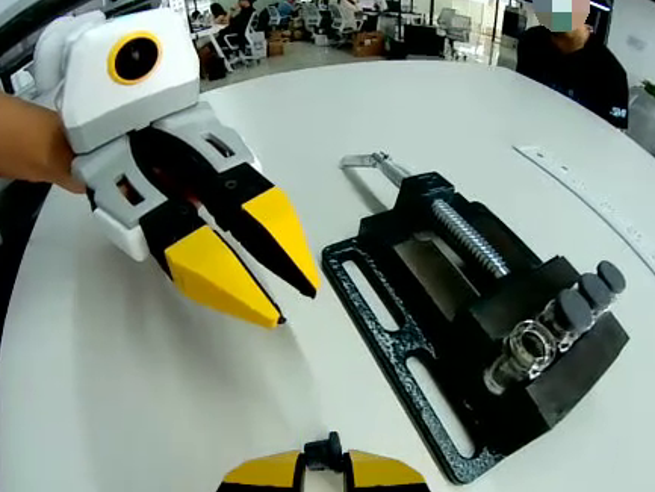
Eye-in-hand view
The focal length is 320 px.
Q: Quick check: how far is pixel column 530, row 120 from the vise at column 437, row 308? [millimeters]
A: I'd say 464mm.
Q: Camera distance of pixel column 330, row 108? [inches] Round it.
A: It's roughly 16in from the lens.
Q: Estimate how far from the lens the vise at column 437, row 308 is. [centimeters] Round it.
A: Estimated at 14cm.
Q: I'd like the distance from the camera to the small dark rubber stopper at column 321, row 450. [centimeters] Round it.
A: Approximately 11cm.
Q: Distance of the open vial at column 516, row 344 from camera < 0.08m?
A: no
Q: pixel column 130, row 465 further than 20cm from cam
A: no
